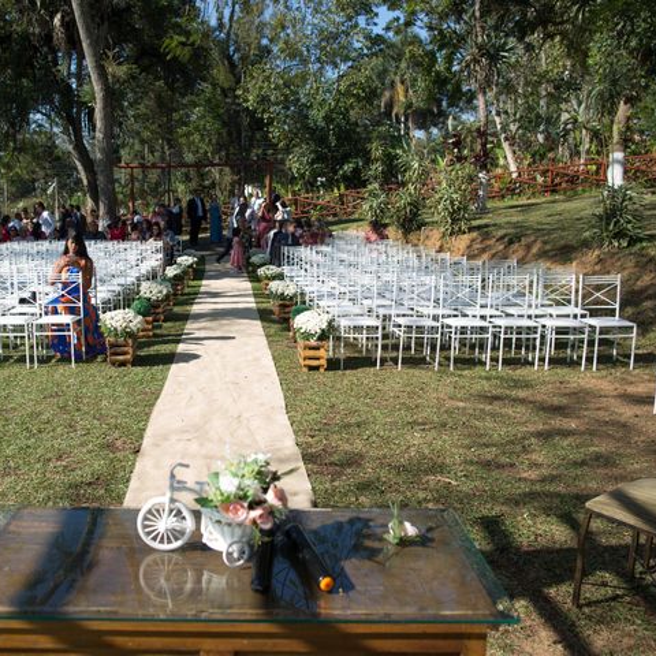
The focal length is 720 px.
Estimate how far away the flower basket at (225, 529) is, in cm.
283.8
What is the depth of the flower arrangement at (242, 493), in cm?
278.3
